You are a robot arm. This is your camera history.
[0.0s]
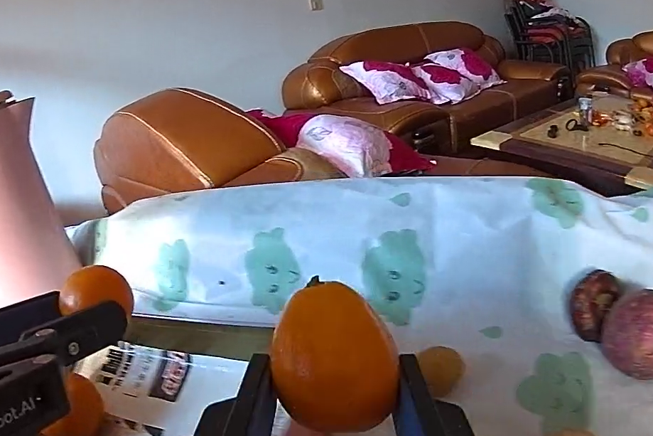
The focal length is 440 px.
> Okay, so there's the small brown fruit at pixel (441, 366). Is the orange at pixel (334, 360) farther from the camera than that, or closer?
closer
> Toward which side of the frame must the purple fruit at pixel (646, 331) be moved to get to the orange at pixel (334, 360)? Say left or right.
left
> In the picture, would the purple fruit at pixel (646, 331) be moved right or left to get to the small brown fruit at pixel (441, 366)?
left
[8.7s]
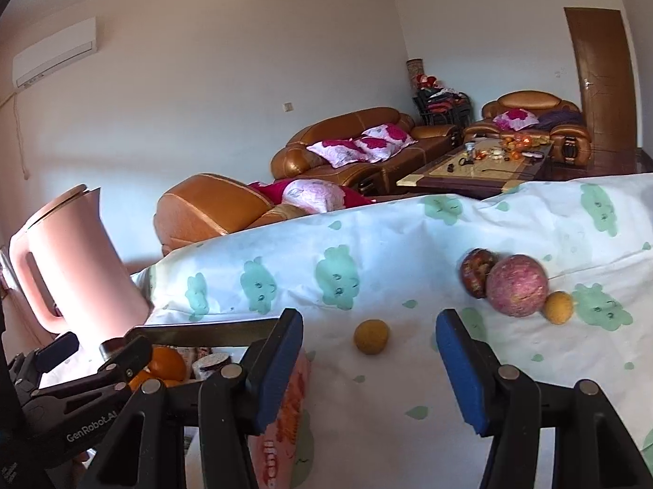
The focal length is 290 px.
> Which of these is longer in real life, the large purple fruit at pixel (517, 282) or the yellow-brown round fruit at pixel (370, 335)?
large purple fruit
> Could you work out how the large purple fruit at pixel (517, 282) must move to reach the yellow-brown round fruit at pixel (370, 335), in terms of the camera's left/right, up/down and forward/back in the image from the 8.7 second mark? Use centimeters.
left by 10, down by 4, forward by 2
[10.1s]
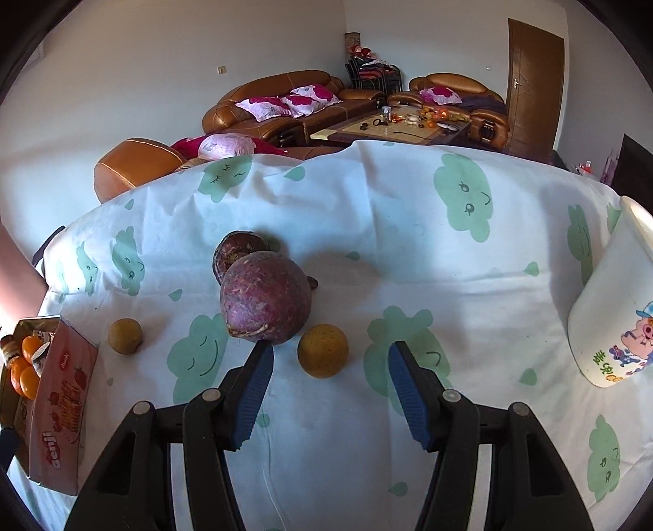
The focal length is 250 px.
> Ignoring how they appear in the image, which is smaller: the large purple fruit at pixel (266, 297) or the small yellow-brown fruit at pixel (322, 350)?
small yellow-brown fruit
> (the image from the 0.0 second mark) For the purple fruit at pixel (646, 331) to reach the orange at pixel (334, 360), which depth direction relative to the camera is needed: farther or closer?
closer
